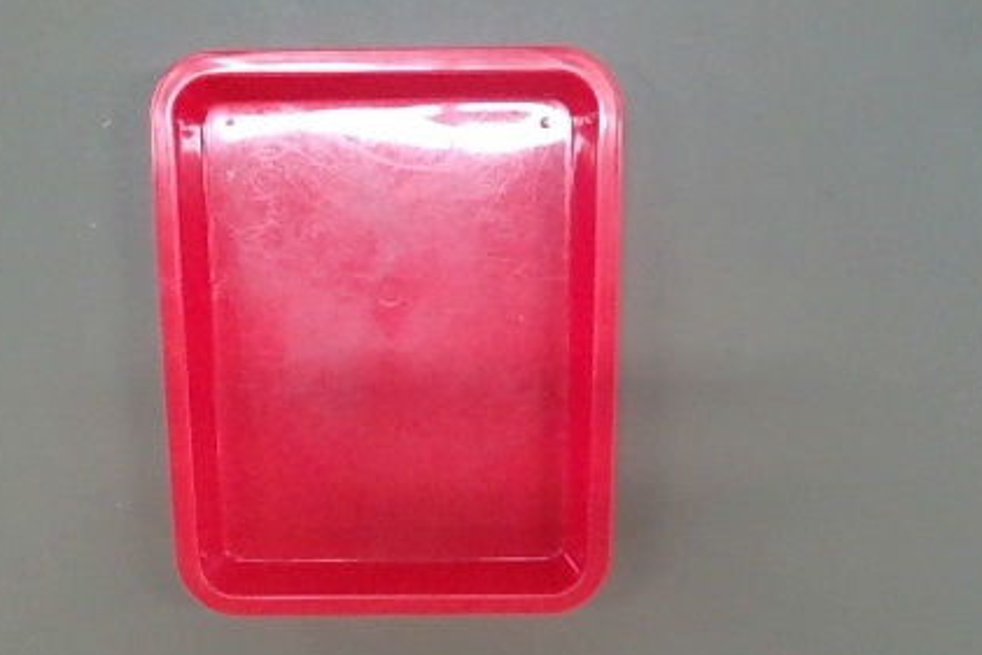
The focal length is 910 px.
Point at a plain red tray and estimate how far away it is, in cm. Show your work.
Location: (192, 327)
Edge pixels: (386, 52), (386, 614)
Size in the image = 614 - 52 = 562 px
Real size ≈ 33.0 cm
Depth = focal length · real size / size in the image = 910 · 33.0 / 562 = 53.4 cm
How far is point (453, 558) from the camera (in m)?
0.57
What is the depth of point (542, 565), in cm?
56.8
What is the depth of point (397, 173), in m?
0.53
